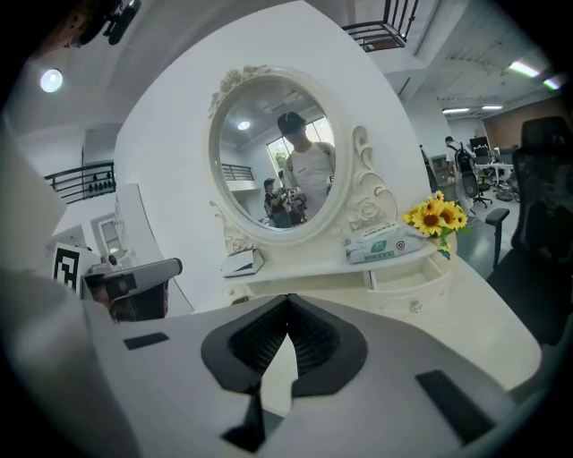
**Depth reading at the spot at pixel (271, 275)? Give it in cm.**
approximately 40.7 cm

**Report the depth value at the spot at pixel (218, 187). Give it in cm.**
approximately 50.6 cm

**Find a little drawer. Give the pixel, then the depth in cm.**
(399, 279), 27.0 cm

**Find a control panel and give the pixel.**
not in frame

